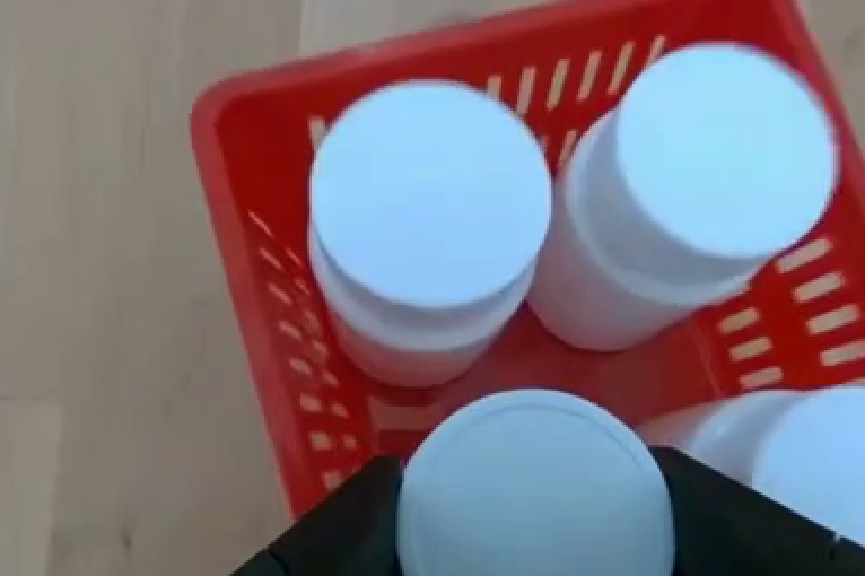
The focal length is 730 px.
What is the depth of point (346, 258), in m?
0.096
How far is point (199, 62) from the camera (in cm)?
17.9
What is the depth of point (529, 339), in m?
0.167
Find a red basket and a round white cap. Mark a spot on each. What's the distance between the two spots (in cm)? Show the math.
Red basket: at (829, 324), depth ≈ 13.5 cm
Round white cap: at (538, 531), depth ≈ 8.4 cm
Offset in the image plane ≈ 6.5 cm
Depth offset = 13.5 − 8.4 = 5.1 cm
Straight-line distance = √(offset in the image plane² + depth offset²) = √(6.5² + 5.1²) = 8.3 cm
